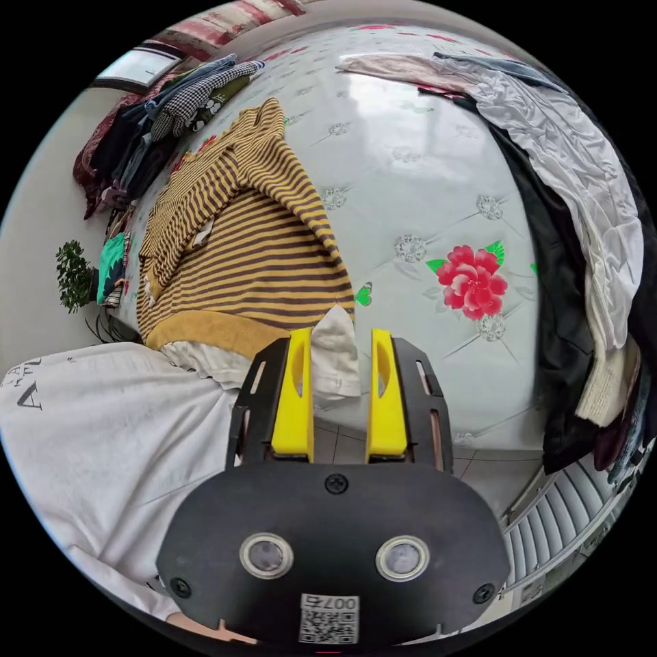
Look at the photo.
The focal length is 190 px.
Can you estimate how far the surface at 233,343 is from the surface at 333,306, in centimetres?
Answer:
16.6 centimetres
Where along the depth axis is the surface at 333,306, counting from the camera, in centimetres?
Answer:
20.9 centimetres
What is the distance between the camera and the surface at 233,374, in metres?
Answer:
0.293 metres
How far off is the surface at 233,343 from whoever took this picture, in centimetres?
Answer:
26.9 centimetres
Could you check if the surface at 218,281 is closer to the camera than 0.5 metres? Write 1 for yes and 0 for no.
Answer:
1
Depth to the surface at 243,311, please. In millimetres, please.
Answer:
260 millimetres
